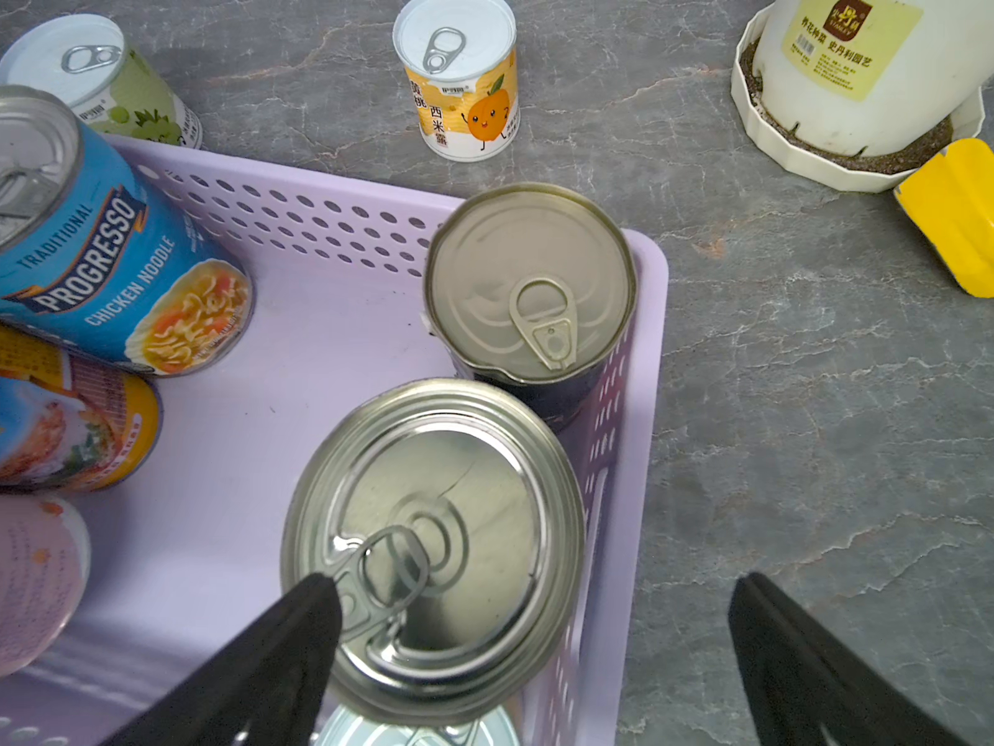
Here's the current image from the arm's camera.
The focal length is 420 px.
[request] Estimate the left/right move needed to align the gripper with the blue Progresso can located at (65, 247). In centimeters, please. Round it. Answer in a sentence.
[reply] The TCP must translate sideways to align with the blue Progresso can located at (65, 247), by 19 centimeters to the left.
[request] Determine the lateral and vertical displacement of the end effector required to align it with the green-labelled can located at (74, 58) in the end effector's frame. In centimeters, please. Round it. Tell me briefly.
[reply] Shift 28 centimeters to the left and 13 centimeters up.
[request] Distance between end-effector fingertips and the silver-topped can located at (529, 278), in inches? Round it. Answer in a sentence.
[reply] The straight-line distance between the gripper tips and the silver-topped can located at (529, 278) is 4 inches.
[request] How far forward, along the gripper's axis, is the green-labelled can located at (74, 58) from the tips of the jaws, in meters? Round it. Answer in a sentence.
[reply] Along the tool axis, the green-labelled can located at (74, 58) sits beyond the tool tip by 0.24 meters.
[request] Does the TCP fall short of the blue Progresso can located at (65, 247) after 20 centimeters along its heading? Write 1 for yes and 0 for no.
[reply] 0
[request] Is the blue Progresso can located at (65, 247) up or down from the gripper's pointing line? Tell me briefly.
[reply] It's up.
